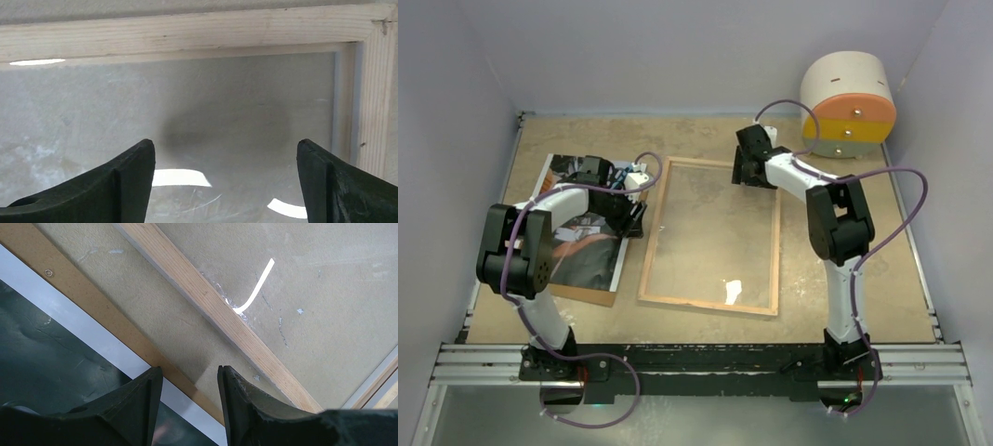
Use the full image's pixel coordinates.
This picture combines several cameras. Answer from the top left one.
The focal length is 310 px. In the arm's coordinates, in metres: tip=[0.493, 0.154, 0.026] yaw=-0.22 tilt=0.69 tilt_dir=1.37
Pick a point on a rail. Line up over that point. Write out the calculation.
Rail: pixel (136, 33)
Going straight down, the gripper lands at: (226, 138)
Offset right in the picture: about -0.042 m
Offset up in the picture: about 0.054 m
Picture right, in the arm's axes = (cos(yaw), sin(yaw)) = (cos(-0.22), sin(-0.22)) = (0.976, -0.218)
Picture up, in the arm's axes = (-sin(yaw), cos(yaw)) = (0.218, 0.976)
Move = offset right * picture right + offset up * picture up = -0.042 * (0.976, -0.218) + 0.054 * (0.218, 0.976) = (-0.029, 0.062) m
Goal = tip + move = (0.493, 0.154) + (-0.029, 0.062) = (0.464, 0.216) m
Length of the move = sqrt((-0.029)^2 + 0.062^2) = 0.068 m
Lined up to begin with (within 0.02 m)? 0.068 >= 0.02, so no
